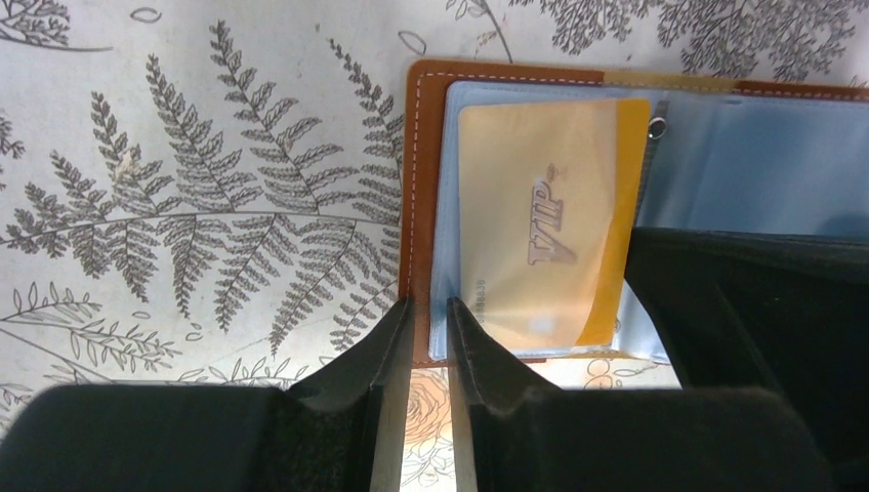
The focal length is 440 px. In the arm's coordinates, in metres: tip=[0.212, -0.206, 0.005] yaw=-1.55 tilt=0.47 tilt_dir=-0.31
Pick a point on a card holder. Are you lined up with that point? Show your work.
Card holder: at (755, 128)
Where the gripper would land: (430, 304)
Offset right in the picture ≈ 0.105 m
Offset up in the picture ≈ 0.057 m
Picture right, in the arm's axes = (cos(yaw), sin(yaw)) = (cos(-1.55), sin(-1.55)) = (0.021, -1.000)
Picture up, in the arm's axes = (-sin(yaw), cos(yaw)) = (1.000, 0.021)
Move = offset right × picture right + offset up × picture up = 0.105 × (0.021, -1.000) + 0.057 × (1.000, 0.021) = (0.059, -0.104) m
New position = tip + move = (0.212, -0.206) + (0.059, -0.104) = (0.271, -0.310) m
Length of the move = √(0.059² + (-0.104)²) = 0.120 m
Lined up (within 0.02 m)? 0.120 ≥ 0.02, so no
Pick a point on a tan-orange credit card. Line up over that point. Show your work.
Tan-orange credit card: at (550, 154)
Where the gripper would land: (430, 304)
Offset right in the picture ≈ 0.035 m
Offset up in the picture ≈ 0.051 m
Picture right, in the arm's axes = (cos(yaw), sin(yaw)) = (cos(-1.55), sin(-1.55)) = (0.021, -1.000)
Picture up, in the arm's axes = (-sin(yaw), cos(yaw)) = (1.000, 0.021)
Move = offset right × picture right + offset up × picture up = 0.035 × (0.021, -1.000) + 0.051 × (1.000, 0.021) = (0.052, -0.034) m
New position = tip + move = (0.212, -0.206) + (0.052, -0.034) = (0.264, -0.240) m
Length of the move = √(0.052² + (-0.034)²) = 0.062 m
Lined up before moving (within 0.02 m)? 0.062 ≥ 0.02, so no
